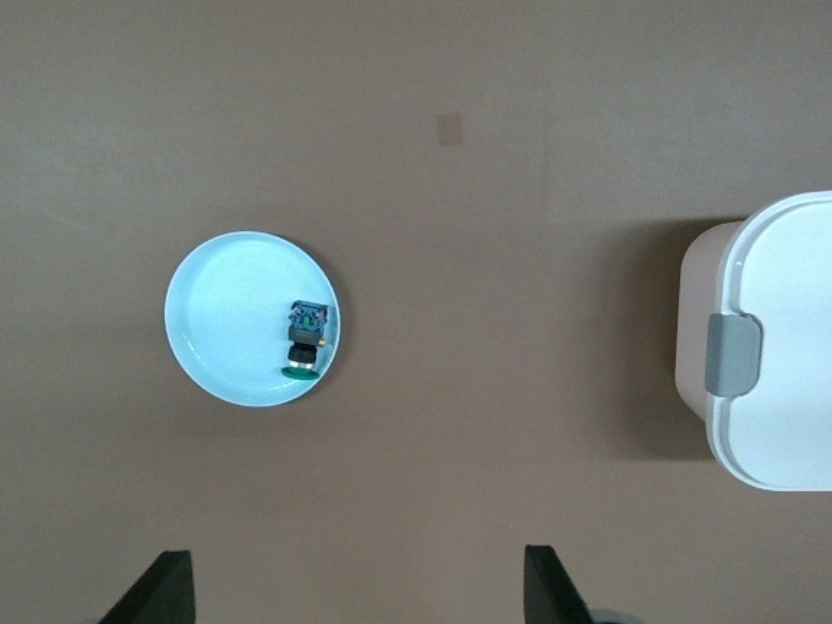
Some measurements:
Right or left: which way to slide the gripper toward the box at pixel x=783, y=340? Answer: Right.
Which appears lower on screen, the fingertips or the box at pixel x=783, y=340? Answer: The fingertips.
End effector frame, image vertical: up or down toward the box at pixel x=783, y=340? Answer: Up.
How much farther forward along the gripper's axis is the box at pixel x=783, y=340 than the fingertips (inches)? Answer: Approximately 11.0 inches.
